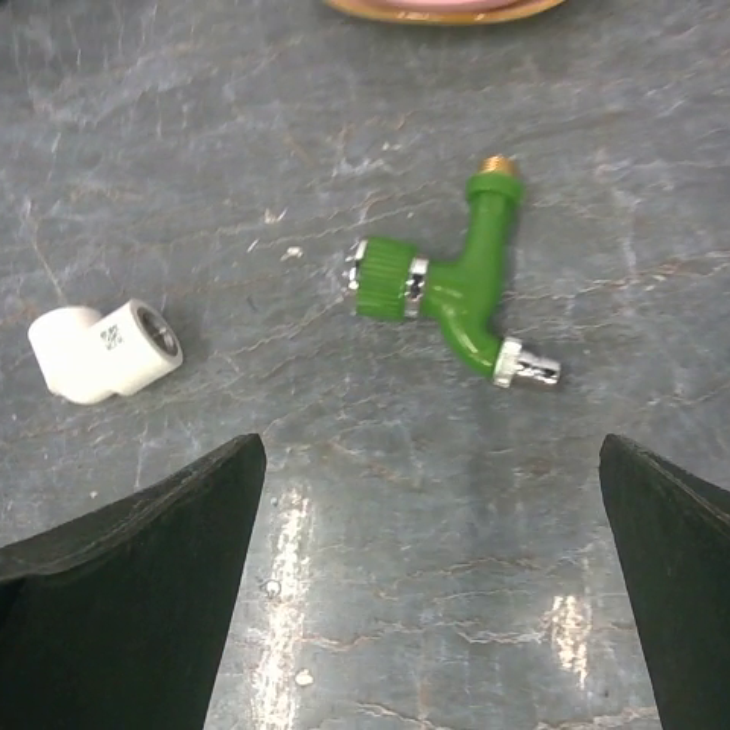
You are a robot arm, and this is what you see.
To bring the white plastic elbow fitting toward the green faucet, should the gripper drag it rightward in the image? yes
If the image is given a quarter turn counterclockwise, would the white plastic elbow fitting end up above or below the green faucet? below
